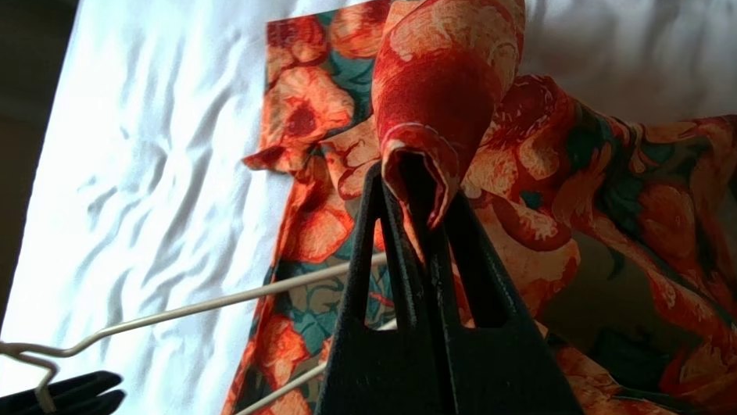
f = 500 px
Distance of point <22, 27> relative to point <243, 257> in millimeters?
Around 1258 millimetres
Please estimate how far point <317, 305> lies from point <235, 100>. I need it in millimeters.
Around 240 millimetres
Please tell me the depth of point <317, 305> as seen from the camera. I need it in millimeters.
Around 480 millimetres
For this image, determine the depth of point <188, 1>. I need it in millimeters.
Around 580 millimetres
Camera distance of point <201, 333> in millimeters?
Around 530 millimetres
In terms of depth, which comes first from the camera: point <243, 257> or point <22, 27>?
Point <243, 257>
